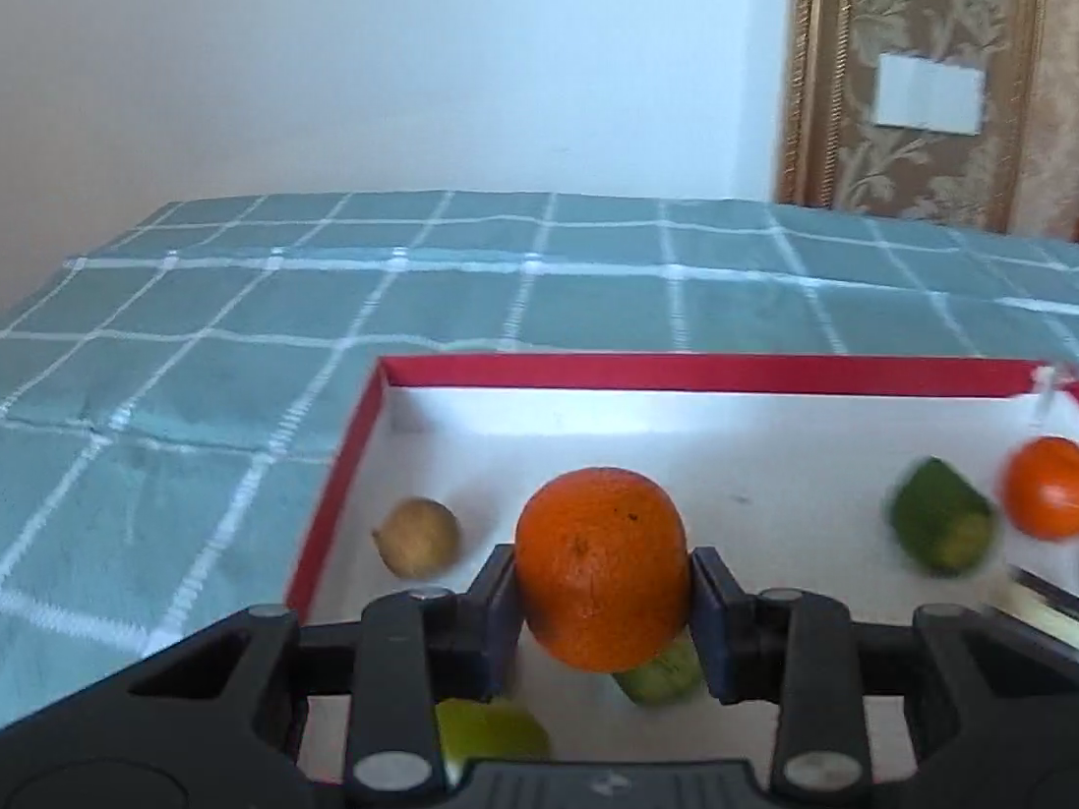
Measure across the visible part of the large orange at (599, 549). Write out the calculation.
Actual size ≈ 3.8 cm
Endpoints: (586, 468), (620, 671)
Size in pixels = √((620 − 586)² + (671 − 468)²) = 206 px
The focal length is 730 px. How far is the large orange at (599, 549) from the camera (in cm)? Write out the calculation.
Depth = focal length × actual size ÷ size in pixels = 730 × 3.8 ÷ 206 = 13.5 cm
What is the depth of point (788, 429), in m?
0.302
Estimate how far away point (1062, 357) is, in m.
0.395
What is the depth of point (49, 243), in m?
0.686
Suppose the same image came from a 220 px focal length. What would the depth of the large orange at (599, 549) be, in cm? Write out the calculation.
Depth = focal length × actual size ÷ size in pixels = 220 × 3.8 ÷ 206 = 4.1 cm
